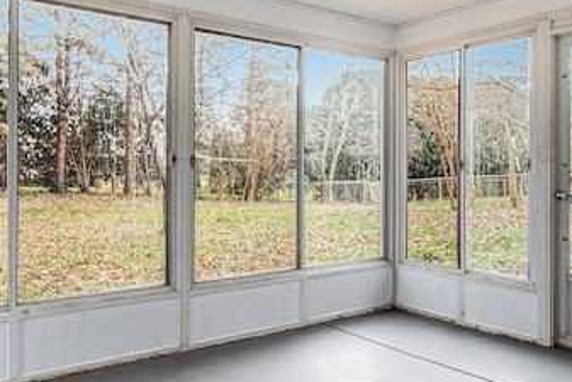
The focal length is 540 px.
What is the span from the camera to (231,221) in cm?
443

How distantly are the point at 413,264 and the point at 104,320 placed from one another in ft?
10.0

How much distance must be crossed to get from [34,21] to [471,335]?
4.19m

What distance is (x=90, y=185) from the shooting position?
371 centimetres

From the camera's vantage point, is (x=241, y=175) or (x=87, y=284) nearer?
(x=87, y=284)

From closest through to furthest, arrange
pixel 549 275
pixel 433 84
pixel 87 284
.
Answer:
pixel 87 284, pixel 549 275, pixel 433 84

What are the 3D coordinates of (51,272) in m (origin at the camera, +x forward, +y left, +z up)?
(3.54, 1.60, -0.55)

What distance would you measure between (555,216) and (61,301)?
3.80 metres

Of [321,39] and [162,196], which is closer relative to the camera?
[162,196]

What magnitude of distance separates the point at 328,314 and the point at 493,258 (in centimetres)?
152

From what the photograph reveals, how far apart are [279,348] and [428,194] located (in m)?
2.15

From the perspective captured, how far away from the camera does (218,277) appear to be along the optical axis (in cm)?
432

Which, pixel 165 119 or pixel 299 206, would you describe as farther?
pixel 299 206

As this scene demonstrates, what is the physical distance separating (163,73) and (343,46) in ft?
6.24

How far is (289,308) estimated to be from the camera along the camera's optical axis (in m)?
4.73

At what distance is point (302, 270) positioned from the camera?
4836mm

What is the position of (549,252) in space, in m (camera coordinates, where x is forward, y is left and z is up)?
(4.42, -2.06, -0.48)

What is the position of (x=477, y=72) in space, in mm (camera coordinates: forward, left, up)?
(4919, -1696, 1065)

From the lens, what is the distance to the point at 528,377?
3.76m

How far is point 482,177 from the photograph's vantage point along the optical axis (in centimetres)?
489

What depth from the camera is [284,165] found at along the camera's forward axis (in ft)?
15.7

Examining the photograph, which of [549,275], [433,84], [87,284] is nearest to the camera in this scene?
[87,284]

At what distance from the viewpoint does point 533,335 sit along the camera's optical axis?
4504 mm
